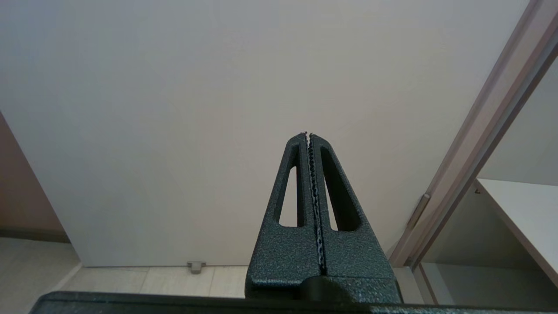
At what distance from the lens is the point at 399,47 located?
476 millimetres

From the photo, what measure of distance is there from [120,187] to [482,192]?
2.739ft

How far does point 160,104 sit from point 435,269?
915mm

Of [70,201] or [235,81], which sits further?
[70,201]

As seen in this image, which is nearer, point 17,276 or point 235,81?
point 235,81

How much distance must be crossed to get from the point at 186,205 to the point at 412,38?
1.954 feet

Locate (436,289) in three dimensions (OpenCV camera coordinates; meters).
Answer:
(0.475, 0.393, 0.824)

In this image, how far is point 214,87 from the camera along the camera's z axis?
506mm

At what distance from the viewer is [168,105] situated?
1.716 ft

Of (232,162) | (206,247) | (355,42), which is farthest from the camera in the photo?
(206,247)

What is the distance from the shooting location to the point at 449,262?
0.875m

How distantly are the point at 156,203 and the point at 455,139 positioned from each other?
2.313 ft

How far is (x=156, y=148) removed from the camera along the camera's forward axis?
1.900ft

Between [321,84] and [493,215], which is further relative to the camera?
[493,215]

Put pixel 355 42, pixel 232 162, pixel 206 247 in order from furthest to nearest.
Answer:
pixel 206 247, pixel 232 162, pixel 355 42

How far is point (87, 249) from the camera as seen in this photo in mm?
759

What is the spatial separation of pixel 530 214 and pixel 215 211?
691 millimetres

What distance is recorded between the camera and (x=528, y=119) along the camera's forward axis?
0.543 meters

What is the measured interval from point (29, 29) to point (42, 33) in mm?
18

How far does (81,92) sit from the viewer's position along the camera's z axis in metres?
0.499

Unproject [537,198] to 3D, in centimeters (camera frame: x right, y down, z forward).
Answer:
(57.1, 8.7, 60.2)

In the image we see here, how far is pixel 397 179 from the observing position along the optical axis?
67.3cm

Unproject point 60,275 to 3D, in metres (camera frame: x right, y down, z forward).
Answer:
(-0.610, 0.328, 0.772)
